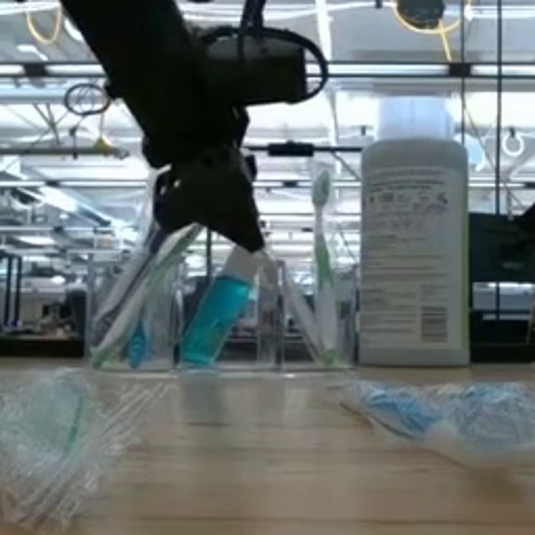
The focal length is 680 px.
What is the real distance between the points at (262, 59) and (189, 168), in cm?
8.0
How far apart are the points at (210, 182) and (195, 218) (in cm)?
2.2
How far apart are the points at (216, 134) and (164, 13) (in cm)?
7.9
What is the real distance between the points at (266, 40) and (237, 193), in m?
0.12
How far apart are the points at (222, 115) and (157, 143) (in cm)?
4.4
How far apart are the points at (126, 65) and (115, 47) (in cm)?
1.1
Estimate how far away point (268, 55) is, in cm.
40.3
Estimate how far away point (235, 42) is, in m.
0.42
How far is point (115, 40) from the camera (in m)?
0.37
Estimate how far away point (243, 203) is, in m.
0.37
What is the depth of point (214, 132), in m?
0.41
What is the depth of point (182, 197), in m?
0.36
